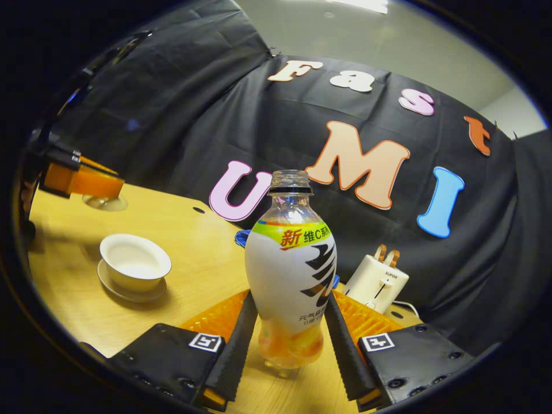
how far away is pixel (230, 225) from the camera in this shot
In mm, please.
Around 883 millimetres.
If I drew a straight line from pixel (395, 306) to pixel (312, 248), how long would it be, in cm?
About 79.1 centimetres apart.
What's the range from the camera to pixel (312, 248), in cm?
That's 10.2 centimetres.
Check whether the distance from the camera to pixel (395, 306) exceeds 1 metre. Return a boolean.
False
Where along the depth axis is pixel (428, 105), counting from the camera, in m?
Its depth is about 0.650 metres.
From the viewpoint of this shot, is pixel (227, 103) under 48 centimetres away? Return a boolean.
False
